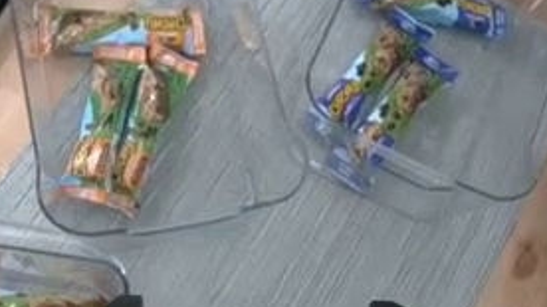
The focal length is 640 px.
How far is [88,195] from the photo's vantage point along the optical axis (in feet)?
1.562

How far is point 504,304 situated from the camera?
20.41 inches

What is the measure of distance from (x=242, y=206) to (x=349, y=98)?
134 millimetres

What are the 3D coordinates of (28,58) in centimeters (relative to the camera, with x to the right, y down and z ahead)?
(-19.5, -7.6, 50.4)

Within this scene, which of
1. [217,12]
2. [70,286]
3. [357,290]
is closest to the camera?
[70,286]

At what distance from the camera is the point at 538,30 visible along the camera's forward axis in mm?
625

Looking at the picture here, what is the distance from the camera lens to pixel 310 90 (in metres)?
0.551

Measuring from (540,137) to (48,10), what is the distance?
1.407ft

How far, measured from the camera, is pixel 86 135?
488mm

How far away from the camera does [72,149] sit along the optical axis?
48.5 cm

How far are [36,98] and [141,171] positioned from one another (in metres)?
0.102

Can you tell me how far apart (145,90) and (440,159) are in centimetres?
25.0

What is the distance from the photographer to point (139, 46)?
516mm

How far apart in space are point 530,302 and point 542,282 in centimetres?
2.0

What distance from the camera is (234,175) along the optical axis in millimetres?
509

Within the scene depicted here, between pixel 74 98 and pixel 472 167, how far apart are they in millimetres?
332

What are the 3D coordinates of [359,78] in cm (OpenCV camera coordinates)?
(7.1, -6.2, 56.2)

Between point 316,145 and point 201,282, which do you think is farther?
point 316,145

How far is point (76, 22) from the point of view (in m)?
0.517

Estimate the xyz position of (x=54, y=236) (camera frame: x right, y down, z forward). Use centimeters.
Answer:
(-16.3, 6.1, 45.9)

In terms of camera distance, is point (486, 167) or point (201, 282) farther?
point (486, 167)

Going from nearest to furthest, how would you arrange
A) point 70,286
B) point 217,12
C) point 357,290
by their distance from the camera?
point 70,286 → point 357,290 → point 217,12

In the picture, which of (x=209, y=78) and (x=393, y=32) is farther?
(x=393, y=32)
